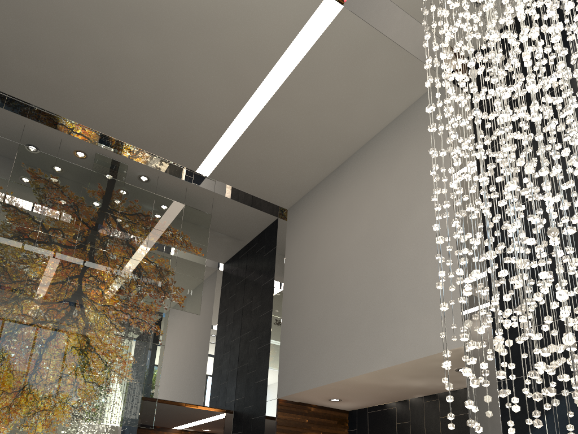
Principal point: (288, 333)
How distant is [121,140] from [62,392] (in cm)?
345

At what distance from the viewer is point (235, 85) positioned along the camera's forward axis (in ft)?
18.6

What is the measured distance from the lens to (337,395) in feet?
21.5

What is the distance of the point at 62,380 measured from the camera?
5.87 meters

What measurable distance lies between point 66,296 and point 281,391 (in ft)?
10.1

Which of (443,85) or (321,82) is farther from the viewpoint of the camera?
(321,82)

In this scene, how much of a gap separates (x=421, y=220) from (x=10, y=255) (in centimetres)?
485

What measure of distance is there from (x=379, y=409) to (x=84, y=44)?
5.73 metres

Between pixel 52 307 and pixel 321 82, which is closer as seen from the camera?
pixel 321 82

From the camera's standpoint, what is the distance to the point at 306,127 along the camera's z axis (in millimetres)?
6235

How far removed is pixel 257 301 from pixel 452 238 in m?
4.04

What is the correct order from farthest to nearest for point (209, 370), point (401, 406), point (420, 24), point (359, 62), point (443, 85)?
point (209, 370), point (401, 406), point (359, 62), point (420, 24), point (443, 85)

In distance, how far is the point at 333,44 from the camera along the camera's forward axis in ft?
16.7

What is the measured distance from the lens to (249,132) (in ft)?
20.9

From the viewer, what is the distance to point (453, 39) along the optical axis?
4.97 meters

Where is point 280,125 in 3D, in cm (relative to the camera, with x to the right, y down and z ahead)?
(-10, -266, 621)

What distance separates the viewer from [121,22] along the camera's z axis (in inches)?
196

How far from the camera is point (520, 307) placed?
89.7 inches

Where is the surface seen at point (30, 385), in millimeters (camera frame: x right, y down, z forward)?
(-3008, 594, 5669)

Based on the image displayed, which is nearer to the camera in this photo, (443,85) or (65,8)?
(443,85)

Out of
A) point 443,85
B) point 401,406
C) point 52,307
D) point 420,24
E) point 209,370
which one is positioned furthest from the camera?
point 209,370

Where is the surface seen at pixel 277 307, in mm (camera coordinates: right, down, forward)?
(-179, -417, 7541)

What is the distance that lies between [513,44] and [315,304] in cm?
382
